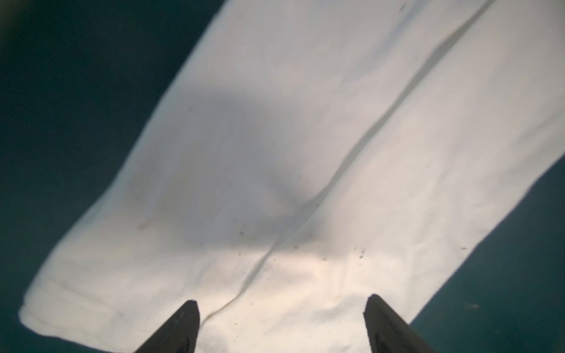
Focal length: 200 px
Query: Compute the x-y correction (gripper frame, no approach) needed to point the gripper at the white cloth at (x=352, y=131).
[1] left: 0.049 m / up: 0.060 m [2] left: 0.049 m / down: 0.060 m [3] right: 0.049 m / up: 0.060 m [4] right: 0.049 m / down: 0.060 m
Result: 3
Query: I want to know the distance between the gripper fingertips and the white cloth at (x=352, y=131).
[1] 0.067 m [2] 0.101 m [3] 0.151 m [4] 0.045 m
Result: 2
